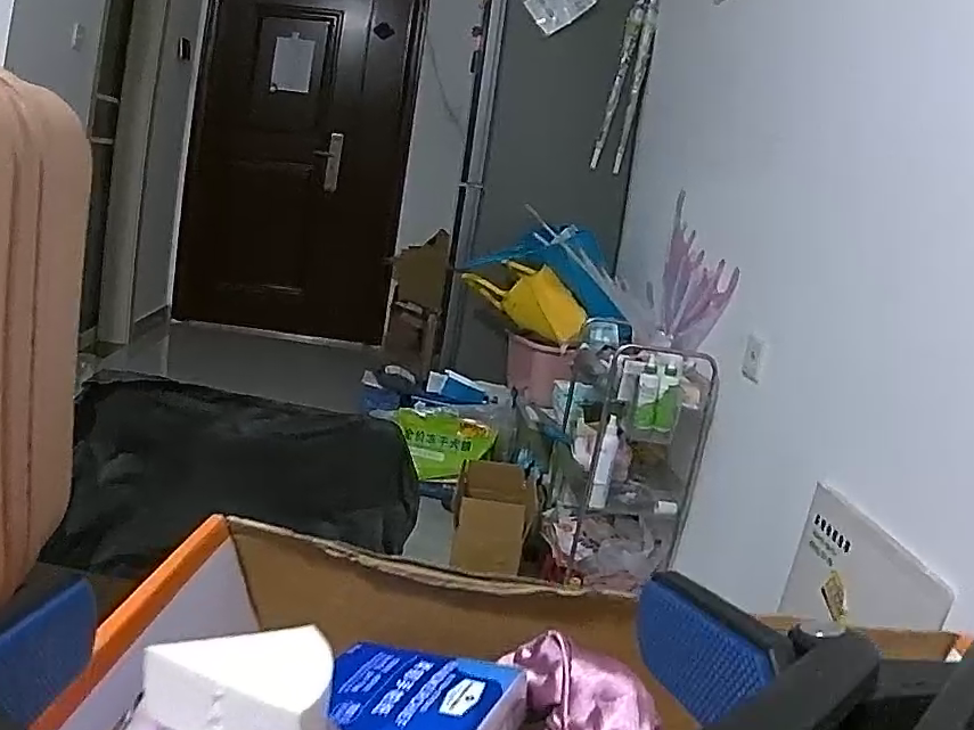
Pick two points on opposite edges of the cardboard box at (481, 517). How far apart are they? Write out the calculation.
True size ~ 18.6 cm
Edge pixels: (453, 514), (533, 523)
Size in pixels = sqrt((533 - 453)**2 + (523 - 514)**2) = 81 px
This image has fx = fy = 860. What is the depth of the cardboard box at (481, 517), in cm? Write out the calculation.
Distance from the camera = focal length * true size / size in pixels = 860 * 18.6 / 81 = 197.5 cm
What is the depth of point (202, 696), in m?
0.174
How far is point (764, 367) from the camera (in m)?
1.546
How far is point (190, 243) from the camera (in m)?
4.482
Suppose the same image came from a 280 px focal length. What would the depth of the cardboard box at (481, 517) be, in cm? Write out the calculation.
Distance from the camera = focal length * true size / size in pixels = 280 * 18.6 / 81 = 64.3 cm
